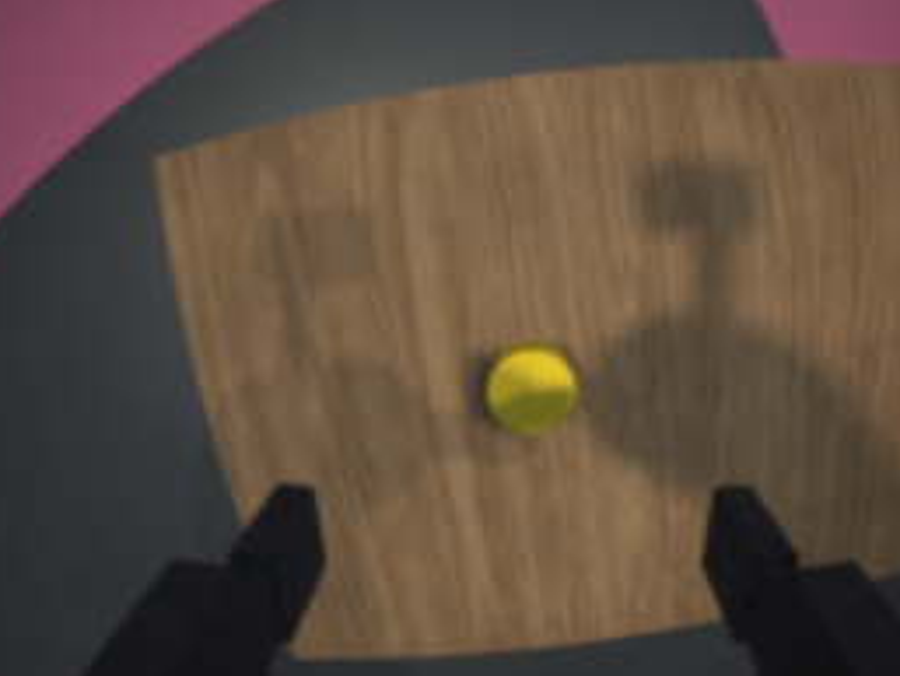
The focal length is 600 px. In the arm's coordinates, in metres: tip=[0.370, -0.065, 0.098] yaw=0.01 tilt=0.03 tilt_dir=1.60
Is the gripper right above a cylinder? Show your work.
Cylinder: pixel (530, 387)
Going straight down, the gripper lands at: (514, 385)
Error right in the picture ≈ 0.007 m
Error up in the picture ≈ 0.000 m
Picture right, in the arm's axes = (cos(yaw), sin(yaw)) = (cos(0.01), sin(0.01)) = (1.000, 0.010)
Picture up, in the arm's axes = (-sin(yaw), cos(yaw)) = (-0.010, 1.000)
Move = error right · picture right + error up · picture up = 0.007 · (1.000, 0.010) + 0.000 · (-0.010, 1.000) = (0.007, 0.000) m
New position = tip + move = (0.370, -0.065) + (0.007, 0.000) = (0.377, -0.065) m
Length of the move = √(0.007² + 0.000²) = 0.007 m
Lined up (within 0.02 m)? 0.007 < 0.02, so yes
